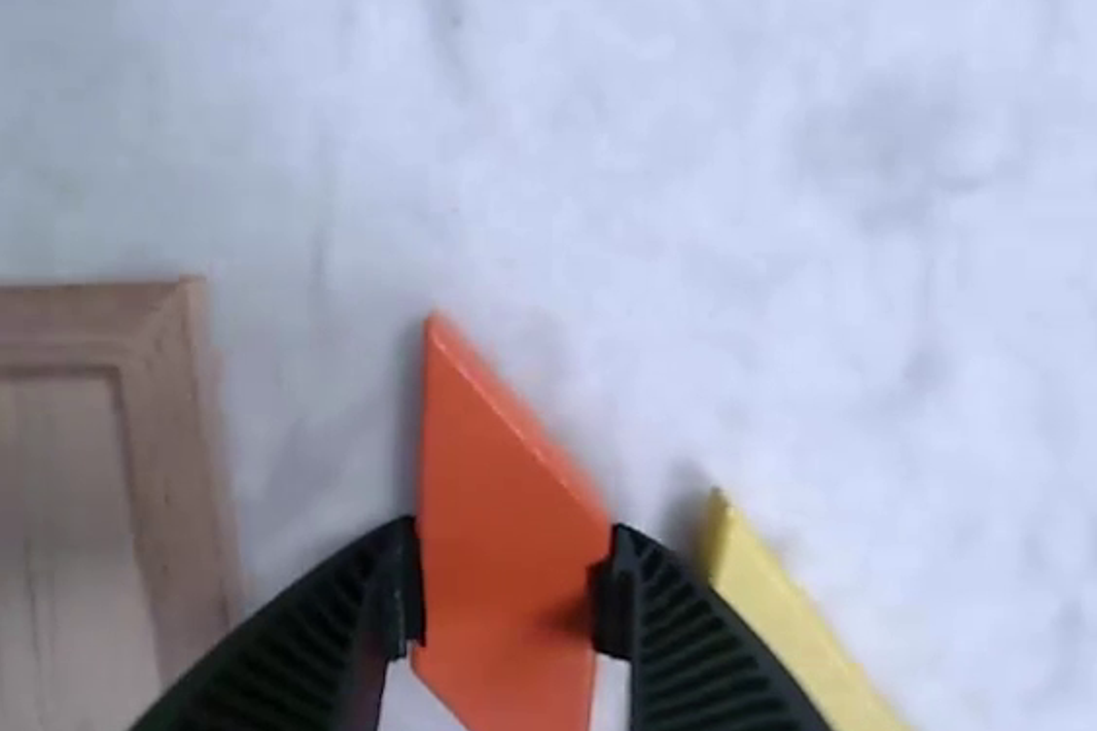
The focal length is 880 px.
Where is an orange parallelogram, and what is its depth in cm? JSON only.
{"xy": [514, 525], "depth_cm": 12.0}
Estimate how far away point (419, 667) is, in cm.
12.9
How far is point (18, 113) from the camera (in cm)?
11.3
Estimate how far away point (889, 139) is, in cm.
10.7
